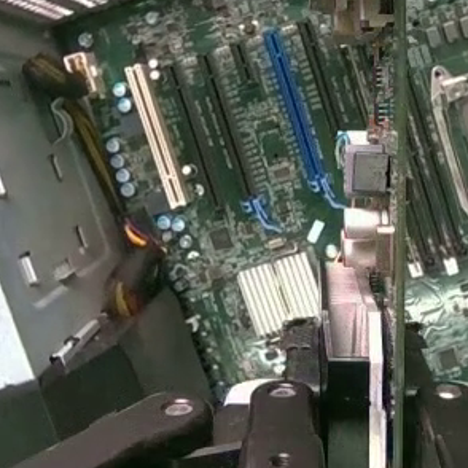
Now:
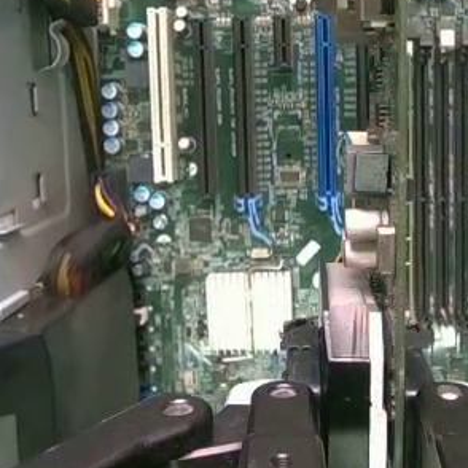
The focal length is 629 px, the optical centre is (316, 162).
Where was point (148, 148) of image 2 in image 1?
[158, 183]
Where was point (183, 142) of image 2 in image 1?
[186, 169]
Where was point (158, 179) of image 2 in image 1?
[174, 205]
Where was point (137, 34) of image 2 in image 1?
[122, 92]
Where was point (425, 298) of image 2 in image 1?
[424, 241]
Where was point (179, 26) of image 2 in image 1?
[154, 75]
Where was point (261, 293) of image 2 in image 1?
[287, 277]
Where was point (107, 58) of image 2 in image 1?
[103, 118]
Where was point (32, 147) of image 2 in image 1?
[66, 206]
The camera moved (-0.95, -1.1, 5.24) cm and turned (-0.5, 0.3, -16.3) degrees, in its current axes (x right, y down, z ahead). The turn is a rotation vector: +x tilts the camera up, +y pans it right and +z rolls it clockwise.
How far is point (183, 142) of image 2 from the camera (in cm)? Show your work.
In image 1: (186, 169)
Lens distortion: small
With the camera's turn undone = (186, 169) rotated by (0.5, -0.3, 16.3) degrees = (187, 126)
Parallax in y = 126 - 142 = -16 px
Pixels from centre = 126 - 162 = -36 px
Depth = (focal length * move down - pixels from centre * move ahead) / parallax = (629 * (-1.1) - (-36) * 5.24) / (-16) = (-691.9 - (-188.64)) / (-16) = -503.26 / (-16) = 31.5 cm
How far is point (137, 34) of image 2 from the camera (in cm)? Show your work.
In image 1: (122, 92)
Lens distortion: small
With the camera's turn undone = (122, 92) rotated by (0.5, -0.3, 16.3) degrees = (146, 34)
Parallax in x = 146 - 137 = 9 px, too small to triangulate
Estimated depth ≈ 31.0 cm
